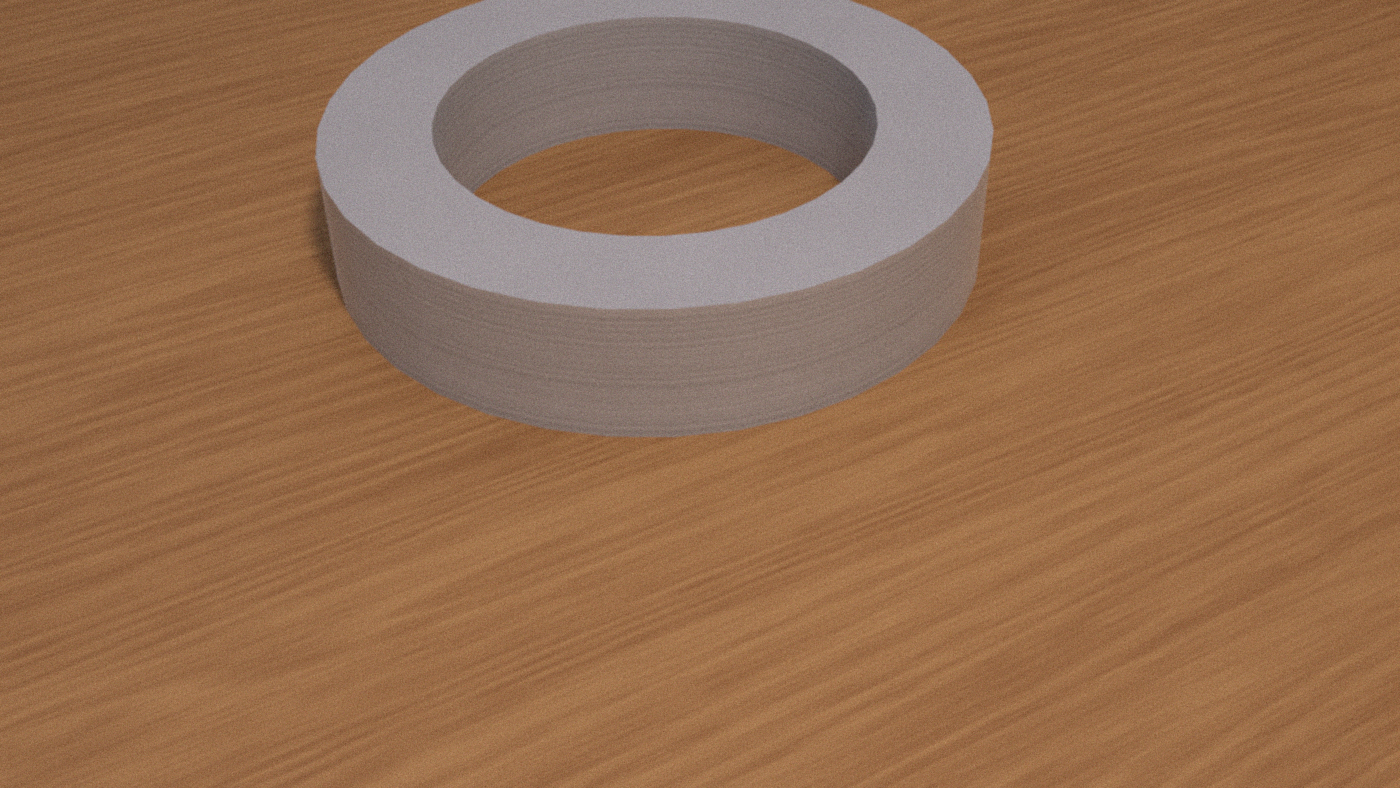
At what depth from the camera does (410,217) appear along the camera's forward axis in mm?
254

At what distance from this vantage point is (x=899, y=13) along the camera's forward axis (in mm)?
363

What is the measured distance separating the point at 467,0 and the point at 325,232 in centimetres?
9.8

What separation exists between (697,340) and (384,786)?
7.8cm

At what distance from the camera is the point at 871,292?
9.68 inches

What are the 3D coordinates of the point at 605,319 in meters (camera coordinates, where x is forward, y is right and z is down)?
(0.236, -0.014, -0.011)

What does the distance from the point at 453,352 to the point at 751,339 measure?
0.153 feet

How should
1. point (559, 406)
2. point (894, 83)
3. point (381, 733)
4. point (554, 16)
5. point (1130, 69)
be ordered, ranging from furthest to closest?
point (1130, 69)
point (554, 16)
point (894, 83)
point (559, 406)
point (381, 733)

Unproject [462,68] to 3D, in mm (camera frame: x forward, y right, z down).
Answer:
(293, -43, -58)

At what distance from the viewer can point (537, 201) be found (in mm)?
303

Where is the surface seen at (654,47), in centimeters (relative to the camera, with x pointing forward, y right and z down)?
(31.3, -0.9, -6.6)

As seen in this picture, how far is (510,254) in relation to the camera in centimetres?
24.6

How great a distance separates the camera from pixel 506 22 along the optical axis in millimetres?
308

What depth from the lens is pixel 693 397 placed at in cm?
24.5

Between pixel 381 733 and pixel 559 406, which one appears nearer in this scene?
pixel 381 733

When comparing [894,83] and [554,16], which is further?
[554,16]

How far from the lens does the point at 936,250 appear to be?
0.831 feet

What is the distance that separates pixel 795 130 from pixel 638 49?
0.111ft

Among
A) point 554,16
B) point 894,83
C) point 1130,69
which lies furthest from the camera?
point 1130,69

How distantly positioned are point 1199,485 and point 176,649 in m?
0.146

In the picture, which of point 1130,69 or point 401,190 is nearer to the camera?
point 401,190

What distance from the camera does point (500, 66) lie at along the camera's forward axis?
0.300 metres
